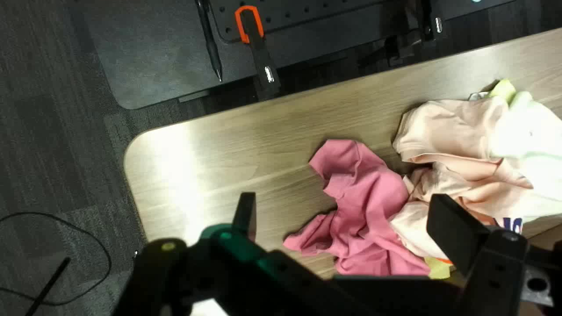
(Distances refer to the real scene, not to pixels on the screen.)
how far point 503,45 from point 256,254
60.0 cm.
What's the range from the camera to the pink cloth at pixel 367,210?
44.5 cm.
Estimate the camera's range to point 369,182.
44.4 cm.
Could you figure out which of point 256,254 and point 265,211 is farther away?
Point 265,211.
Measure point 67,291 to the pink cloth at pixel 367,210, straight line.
124.9 cm.
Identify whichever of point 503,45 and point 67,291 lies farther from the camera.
Point 67,291.
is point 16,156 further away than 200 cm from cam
No.
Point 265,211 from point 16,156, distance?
108.9 cm.
